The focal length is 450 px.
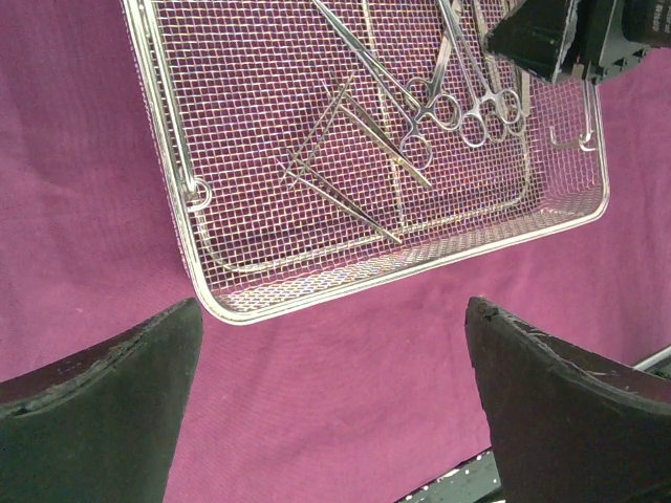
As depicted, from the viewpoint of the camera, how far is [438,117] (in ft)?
1.235

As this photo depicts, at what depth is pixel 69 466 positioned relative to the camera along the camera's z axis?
0.076m

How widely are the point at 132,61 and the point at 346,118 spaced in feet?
0.488

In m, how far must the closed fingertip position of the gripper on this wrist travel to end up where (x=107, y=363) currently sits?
0.074

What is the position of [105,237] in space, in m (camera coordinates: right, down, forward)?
(-0.139, -0.008, 0.270)

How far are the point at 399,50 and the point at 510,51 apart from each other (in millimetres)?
86

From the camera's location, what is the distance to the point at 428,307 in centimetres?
38.2

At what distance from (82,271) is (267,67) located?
0.179m

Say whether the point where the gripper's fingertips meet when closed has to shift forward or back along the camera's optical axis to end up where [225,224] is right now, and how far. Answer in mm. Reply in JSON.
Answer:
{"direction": "forward", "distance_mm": 155}

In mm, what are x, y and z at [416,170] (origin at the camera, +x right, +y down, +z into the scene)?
(65, -65, 361)

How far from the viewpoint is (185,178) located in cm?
22.5

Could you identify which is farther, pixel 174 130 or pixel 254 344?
pixel 254 344

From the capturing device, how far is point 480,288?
408 millimetres

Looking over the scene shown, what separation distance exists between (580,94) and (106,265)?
38.5 cm

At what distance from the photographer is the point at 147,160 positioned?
0.917 feet

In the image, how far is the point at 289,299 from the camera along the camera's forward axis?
25.9 centimetres

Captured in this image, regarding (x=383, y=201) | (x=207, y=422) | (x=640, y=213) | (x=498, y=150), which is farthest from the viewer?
(x=640, y=213)

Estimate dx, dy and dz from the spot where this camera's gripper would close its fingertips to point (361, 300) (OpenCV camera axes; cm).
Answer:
(2.1, 2.0, 20.3)

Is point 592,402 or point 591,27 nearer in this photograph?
point 592,402

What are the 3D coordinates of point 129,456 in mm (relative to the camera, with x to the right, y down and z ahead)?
(-45, 45, 97)

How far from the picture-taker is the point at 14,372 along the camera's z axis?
25.2 cm

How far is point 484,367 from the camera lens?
0.130 meters

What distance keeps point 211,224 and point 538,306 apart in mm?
326

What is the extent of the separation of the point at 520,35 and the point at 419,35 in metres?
0.090

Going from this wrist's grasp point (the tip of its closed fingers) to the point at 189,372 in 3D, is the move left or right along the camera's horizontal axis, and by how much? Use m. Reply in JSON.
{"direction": "left", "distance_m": 0.044}

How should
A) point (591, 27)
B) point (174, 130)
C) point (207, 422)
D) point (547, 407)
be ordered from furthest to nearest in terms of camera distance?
1. point (207, 422)
2. point (591, 27)
3. point (174, 130)
4. point (547, 407)
